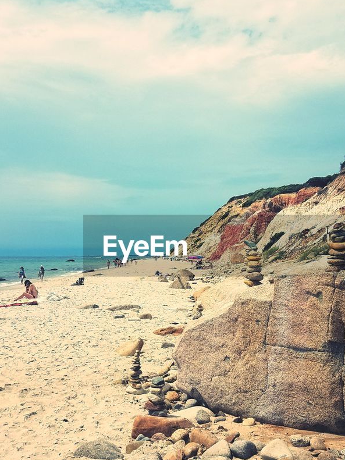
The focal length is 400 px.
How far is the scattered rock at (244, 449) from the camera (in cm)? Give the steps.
Edge pixels: (230, 449), (257, 449)
True span ≈ 36.3 cm
Span in the image = 257 - 230 = 27 px
Distance = focal length · true span / span in the image = 400 · 36.3 / 27 = 537.8 cm
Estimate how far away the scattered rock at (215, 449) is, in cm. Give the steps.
Edge pixels: (202, 453), (231, 455)
True span ≈ 38.8 cm
Span in the image = √((231 - 202)² + (455 - 453)²) = 29 px
Distance = focal length · true span / span in the image = 400 · 38.8 / 29 = 535.2 cm
